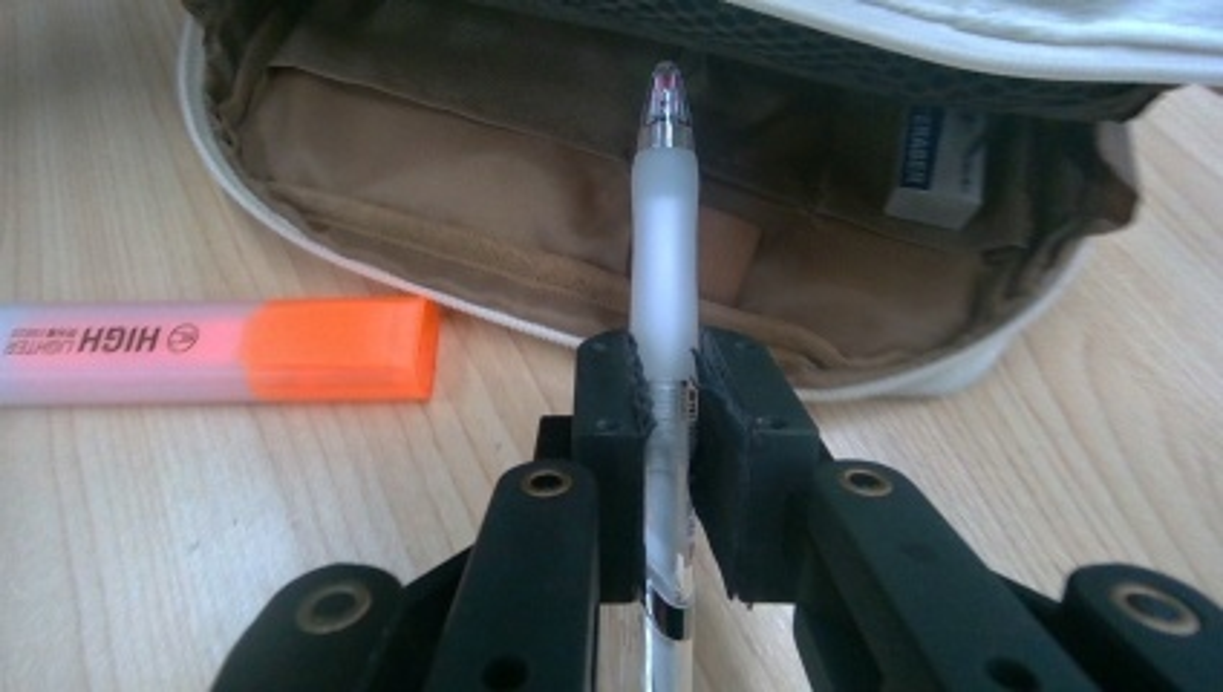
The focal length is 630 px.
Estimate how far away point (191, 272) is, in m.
0.166
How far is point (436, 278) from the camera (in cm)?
15.5
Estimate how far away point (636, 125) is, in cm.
16.5
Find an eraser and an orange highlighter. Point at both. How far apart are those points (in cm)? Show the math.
Eraser: pixel (938, 154), depth ≈ 14.5 cm
Orange highlighter: pixel (214, 350), depth ≈ 13.7 cm
Offset in the image plane ≈ 17.0 cm
Depth offset = 14.5 − 13.7 = 0.8 cm
Total distance = √(offset in the image plane² + depth offset²) = √(17.0² + 0.8²) = 17.0 cm
